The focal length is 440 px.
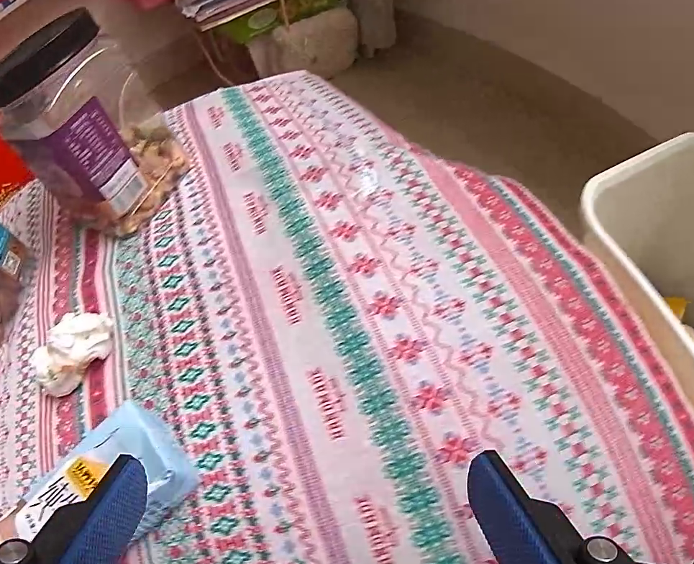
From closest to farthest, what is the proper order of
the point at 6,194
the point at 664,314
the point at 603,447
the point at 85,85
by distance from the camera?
the point at 603,447, the point at 664,314, the point at 85,85, the point at 6,194

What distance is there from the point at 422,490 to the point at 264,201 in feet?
0.692

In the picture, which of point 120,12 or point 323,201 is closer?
point 323,201

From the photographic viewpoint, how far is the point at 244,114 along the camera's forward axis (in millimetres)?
369

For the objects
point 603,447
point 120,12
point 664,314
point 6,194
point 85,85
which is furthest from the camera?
point 120,12

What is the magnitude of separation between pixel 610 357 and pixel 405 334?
114mm

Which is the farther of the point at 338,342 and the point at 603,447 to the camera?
the point at 338,342

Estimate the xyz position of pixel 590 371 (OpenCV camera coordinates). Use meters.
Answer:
(0.127, 0.042, 0.202)

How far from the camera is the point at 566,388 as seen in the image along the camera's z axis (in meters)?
0.200

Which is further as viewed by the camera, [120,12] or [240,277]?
[120,12]

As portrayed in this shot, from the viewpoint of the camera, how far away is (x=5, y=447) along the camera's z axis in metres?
0.227

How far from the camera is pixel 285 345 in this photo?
0.240 m

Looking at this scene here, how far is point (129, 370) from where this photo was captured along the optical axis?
9.84 inches

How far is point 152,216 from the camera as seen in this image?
1.074ft

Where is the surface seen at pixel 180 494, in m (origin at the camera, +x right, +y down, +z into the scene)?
(-0.081, 0.103, 0.187)

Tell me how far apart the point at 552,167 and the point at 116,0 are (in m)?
1.051

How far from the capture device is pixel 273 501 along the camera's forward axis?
0.626 feet

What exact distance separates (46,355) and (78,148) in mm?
138

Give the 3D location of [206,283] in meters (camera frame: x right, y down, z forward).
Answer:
(-0.090, 0.000, 0.276)

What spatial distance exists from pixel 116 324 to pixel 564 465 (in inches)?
11.21

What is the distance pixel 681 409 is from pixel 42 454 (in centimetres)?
38.7

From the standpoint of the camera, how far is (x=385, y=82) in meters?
0.849

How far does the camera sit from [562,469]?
7.04 inches
